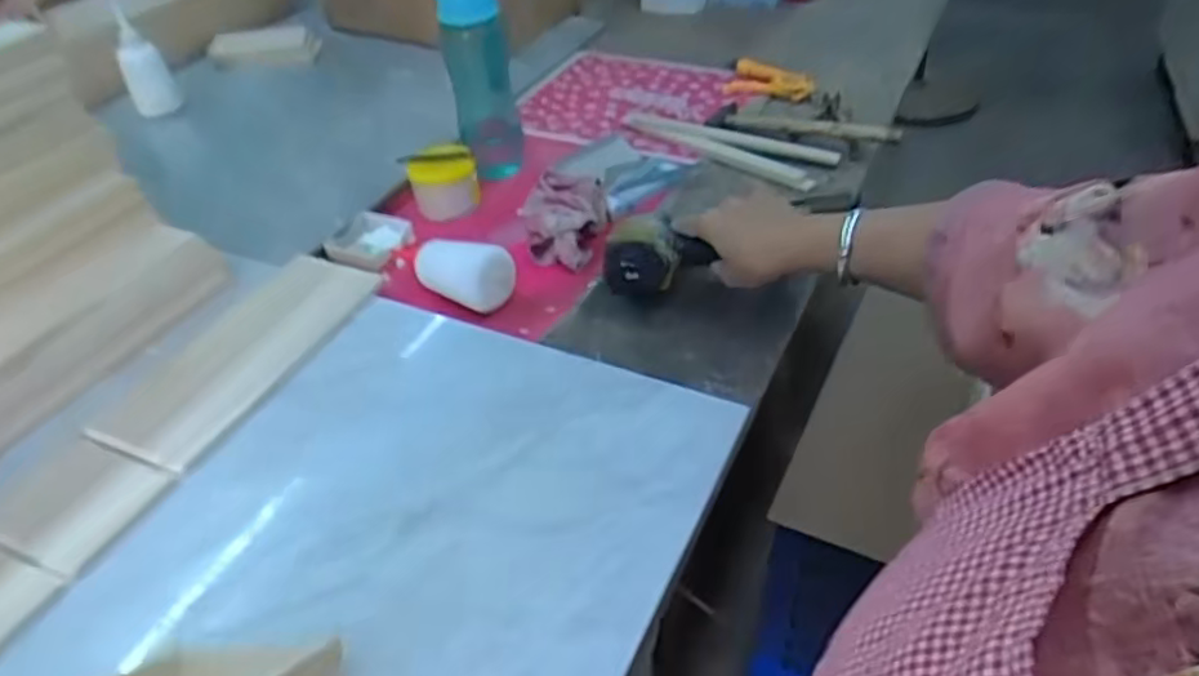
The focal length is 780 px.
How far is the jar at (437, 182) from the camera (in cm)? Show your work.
Endpoints: (433, 145), (457, 218)
Actual span ≈ 9.2 cm
Span in the image = √((457 - 433)² + (218 - 145)²) = 77 px
Distance = focal length · actual span / span in the image = 780 · 9.2 / 77 = 93.2 cm
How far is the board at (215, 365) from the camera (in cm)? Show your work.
Endpoints: (130, 457), (358, 269)
Actual span ≈ 27.9 cm
Span in the image = √((358 - 130)² + (457 - 269)²) = 296 px
Distance = focal length · actual span / span in the image = 780 · 27.9 / 296 = 73.5 cm
